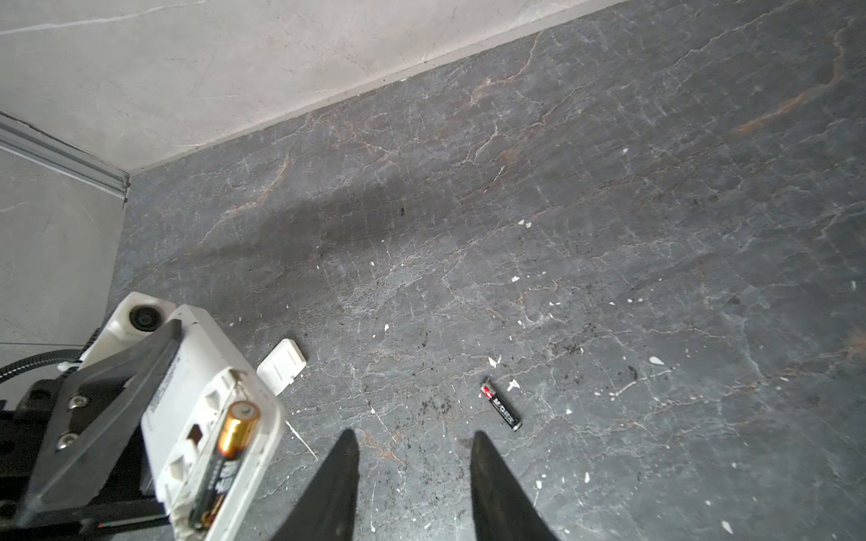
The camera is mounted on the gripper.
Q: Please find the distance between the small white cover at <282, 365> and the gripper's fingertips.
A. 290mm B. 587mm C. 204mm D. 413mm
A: A
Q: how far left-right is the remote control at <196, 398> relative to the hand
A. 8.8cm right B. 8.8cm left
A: B
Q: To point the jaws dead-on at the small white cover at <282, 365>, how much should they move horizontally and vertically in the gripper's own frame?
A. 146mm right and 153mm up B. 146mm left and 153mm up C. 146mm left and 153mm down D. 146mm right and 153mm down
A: C
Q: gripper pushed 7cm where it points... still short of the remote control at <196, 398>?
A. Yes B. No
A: B
